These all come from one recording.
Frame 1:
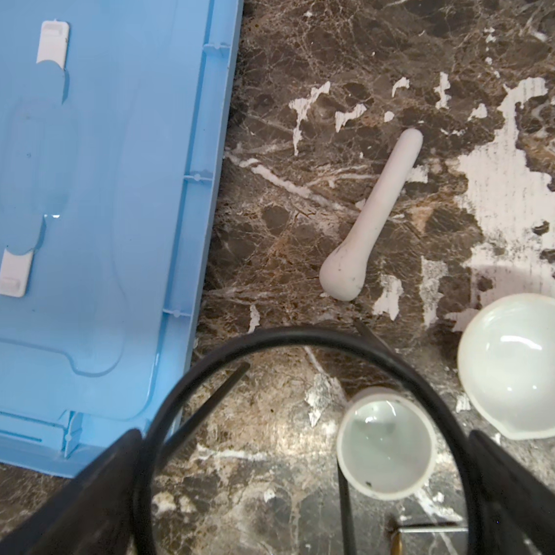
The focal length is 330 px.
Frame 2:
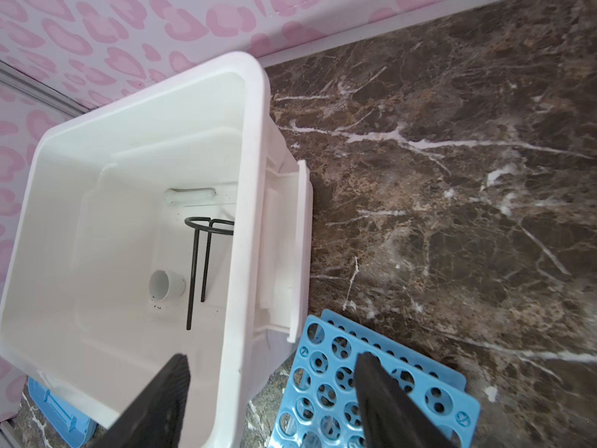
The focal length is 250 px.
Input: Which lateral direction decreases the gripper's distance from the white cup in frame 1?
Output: right
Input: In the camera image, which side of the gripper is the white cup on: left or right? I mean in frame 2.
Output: left
